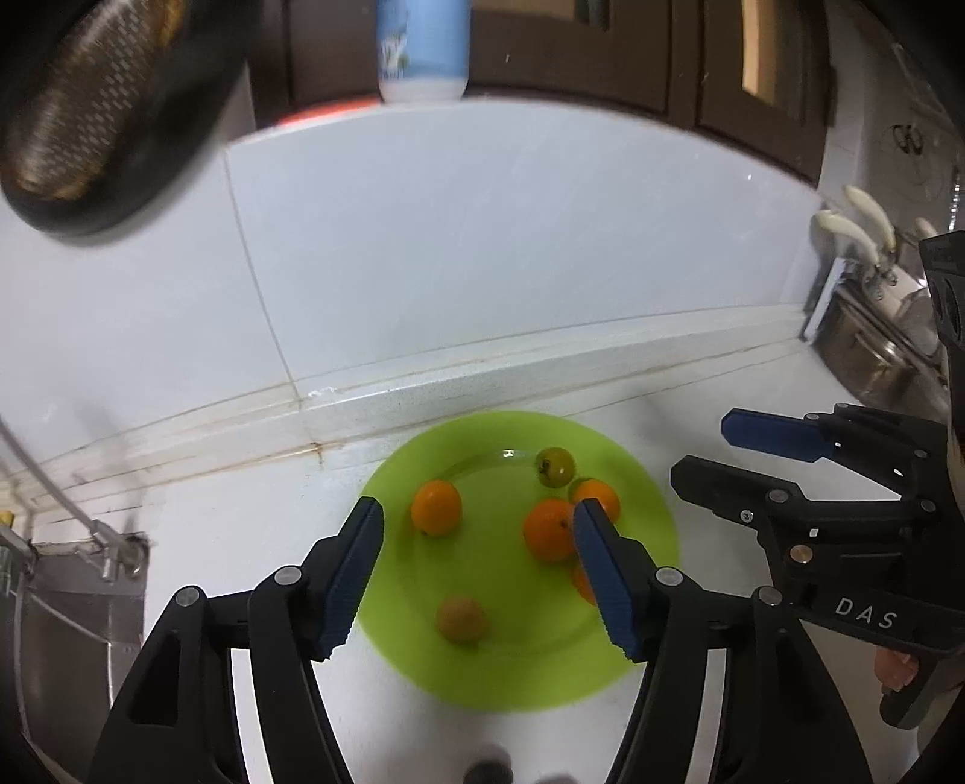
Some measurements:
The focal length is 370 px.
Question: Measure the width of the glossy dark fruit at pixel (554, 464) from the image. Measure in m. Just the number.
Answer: 0.027

